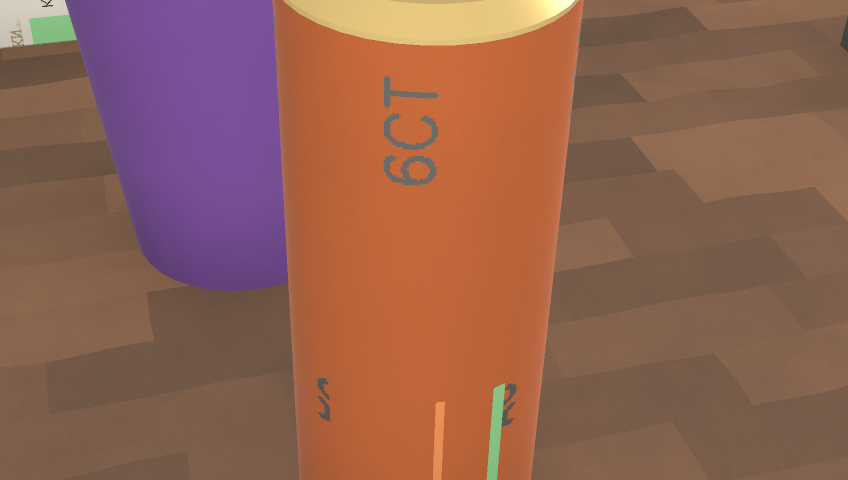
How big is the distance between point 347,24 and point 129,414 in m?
0.150

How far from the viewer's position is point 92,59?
30.4 cm

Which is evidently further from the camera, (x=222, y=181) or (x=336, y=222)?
(x=222, y=181)

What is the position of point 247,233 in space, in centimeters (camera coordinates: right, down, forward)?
(-4.7, -0.2, 32.7)

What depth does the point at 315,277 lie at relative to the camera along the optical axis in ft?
0.737

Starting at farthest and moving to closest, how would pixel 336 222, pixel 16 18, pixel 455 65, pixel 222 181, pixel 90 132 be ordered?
1. pixel 16 18
2. pixel 90 132
3. pixel 222 181
4. pixel 336 222
5. pixel 455 65

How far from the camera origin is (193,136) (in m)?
0.304

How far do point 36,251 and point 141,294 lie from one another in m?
0.039

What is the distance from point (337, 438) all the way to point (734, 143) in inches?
8.52

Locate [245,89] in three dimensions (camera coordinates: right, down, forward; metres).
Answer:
(-0.043, -0.036, 0.295)

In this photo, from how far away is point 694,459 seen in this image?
294 mm

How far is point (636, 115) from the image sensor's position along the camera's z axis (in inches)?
16.63

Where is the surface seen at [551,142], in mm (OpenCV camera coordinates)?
(22, -17, 210)

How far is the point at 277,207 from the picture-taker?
1.063 feet

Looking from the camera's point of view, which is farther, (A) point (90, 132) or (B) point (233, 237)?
(A) point (90, 132)

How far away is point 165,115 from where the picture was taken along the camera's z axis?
0.986ft

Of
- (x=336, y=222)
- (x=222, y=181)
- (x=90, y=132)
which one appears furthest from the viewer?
(x=90, y=132)

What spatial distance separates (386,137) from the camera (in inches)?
7.76

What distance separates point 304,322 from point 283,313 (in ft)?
0.326

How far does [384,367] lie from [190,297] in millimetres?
125

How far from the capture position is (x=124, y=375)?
313 mm

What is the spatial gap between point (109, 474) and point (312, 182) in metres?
0.113
